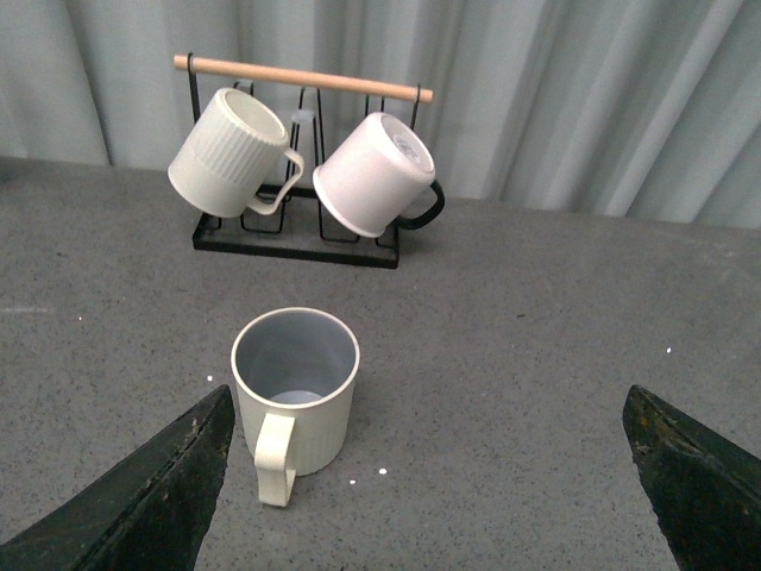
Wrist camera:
Any idea how wide the cup at (x=294, y=359) is? About 69 mm.
